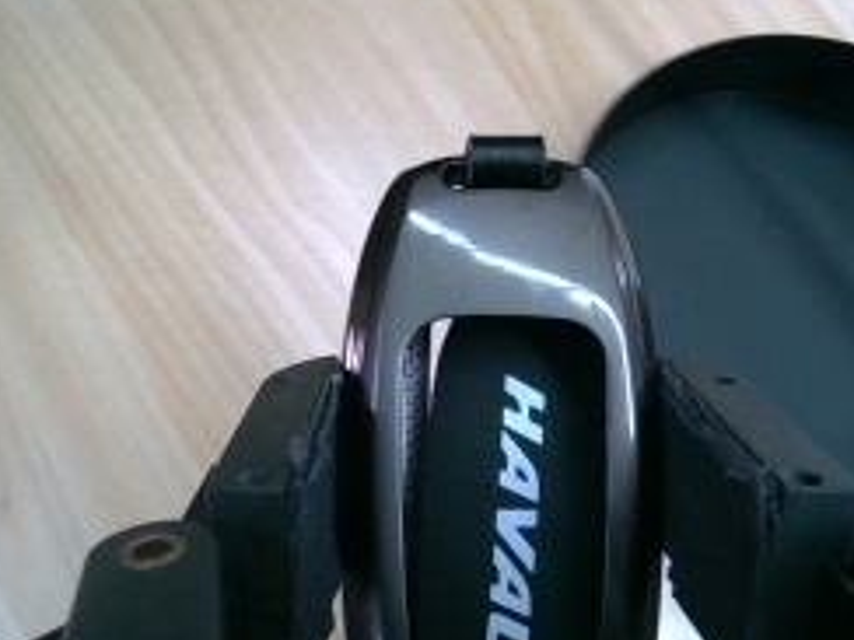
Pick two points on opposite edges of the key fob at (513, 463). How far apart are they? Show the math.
Physical span ≈ 3.3 cm
Edges: (344, 463), (638, 463)
Span in the image = 638 - 344 = 294 px
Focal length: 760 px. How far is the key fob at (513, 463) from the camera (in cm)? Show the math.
Distance from the camera = focal length × physical span / span in the image = 760 × 3.3 / 294 = 8.5 cm
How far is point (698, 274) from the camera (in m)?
0.252
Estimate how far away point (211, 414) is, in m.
0.234
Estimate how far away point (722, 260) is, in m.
0.254
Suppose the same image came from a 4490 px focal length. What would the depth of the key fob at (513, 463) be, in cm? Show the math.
Distance from the camera = focal length × physical span / span in the image = 4490 × 3.3 / 294 = 50.4 cm
